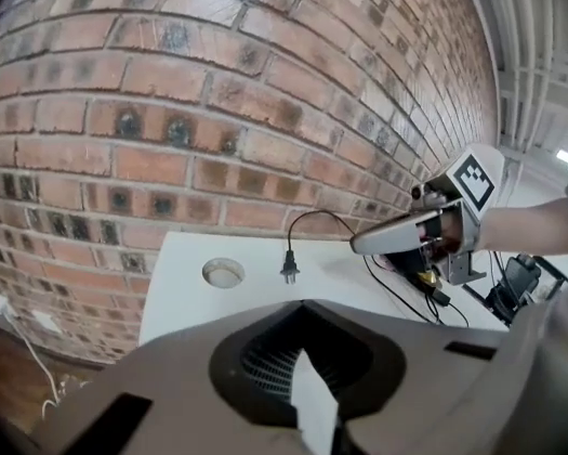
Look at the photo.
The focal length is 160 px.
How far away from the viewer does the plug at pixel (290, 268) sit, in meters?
0.269 m
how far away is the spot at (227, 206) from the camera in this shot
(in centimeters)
27.3 cm
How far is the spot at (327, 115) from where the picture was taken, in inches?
9.7 in
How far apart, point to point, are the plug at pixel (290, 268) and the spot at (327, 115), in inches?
10.9 in
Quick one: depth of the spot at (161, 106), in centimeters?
16.0 cm
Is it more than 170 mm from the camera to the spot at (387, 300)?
Yes
